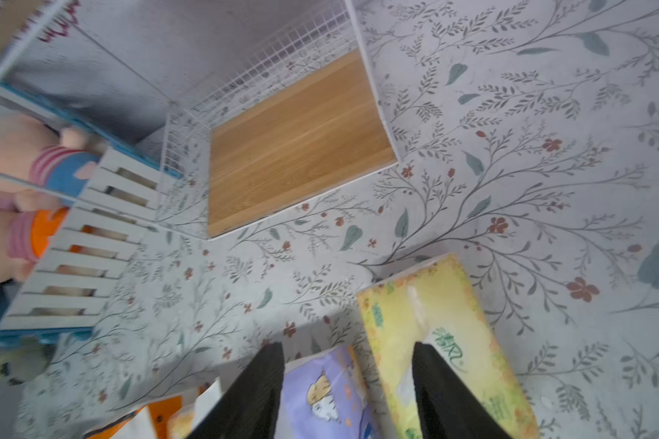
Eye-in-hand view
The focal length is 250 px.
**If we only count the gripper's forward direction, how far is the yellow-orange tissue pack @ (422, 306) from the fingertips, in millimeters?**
83 mm

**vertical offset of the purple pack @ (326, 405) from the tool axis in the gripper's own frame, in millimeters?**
down: 128 mm

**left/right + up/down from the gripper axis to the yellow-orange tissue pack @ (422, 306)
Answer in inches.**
right: 2.3 in, then down: 2.2 in

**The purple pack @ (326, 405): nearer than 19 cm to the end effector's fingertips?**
yes

